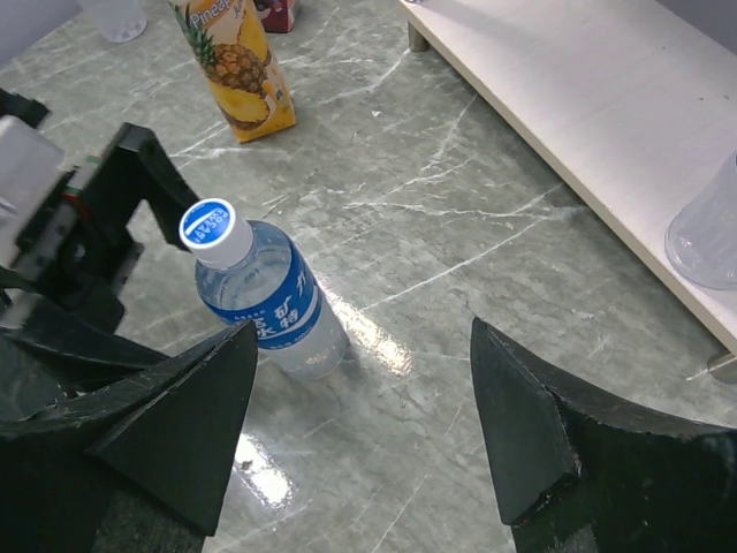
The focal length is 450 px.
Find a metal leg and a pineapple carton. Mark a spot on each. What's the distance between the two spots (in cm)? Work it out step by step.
Metal leg: at (416, 45), depth ≈ 54.1 cm
Pineapple carton: at (223, 31), depth ≈ 39.7 cm
Offset across the image ≈ 19.2 cm
Depth offset = 54.1 - 39.7 = 14.4 cm
Straight-line distance = sqrt(offset across the image^2 + depth offset^2) = sqrt(19.2^2 + 14.4^2) = 24.0 cm
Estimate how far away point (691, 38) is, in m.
0.418
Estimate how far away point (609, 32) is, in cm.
43.4
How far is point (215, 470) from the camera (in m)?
0.112
